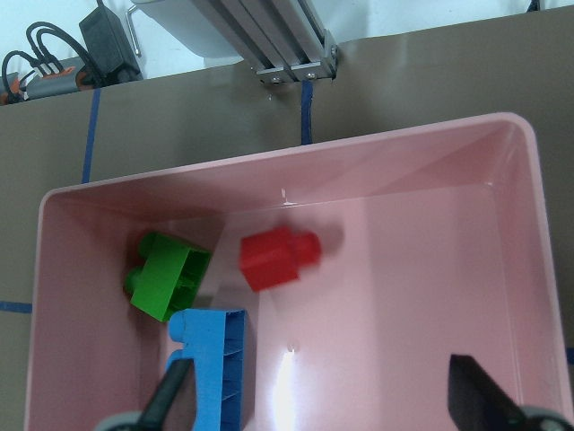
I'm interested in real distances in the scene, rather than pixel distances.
Prompt: Please determine how far apart point (333, 337) and point (529, 379) are.
Response: about 13.0 cm

Prompt: How far away from the viewer does point (529, 379) sit?
Response: about 23.6 cm

Prompt: Estimate how far from the lens point (426, 35) is.
Response: about 32.6 cm

Prompt: Is point (78, 18) in front of point (314, 241), as seen from the camera? Write 1 for yes and 0 for no.
Response: 0

Prompt: What is the direct line distance between point (426, 35) and point (314, 241)?
Response: about 18.3 cm

Prompt: please estimate depth for point (273, 200)
Response: about 32.9 cm

Prompt: From this vantage point, how far off is point (333, 337)?
Response: about 31.4 cm

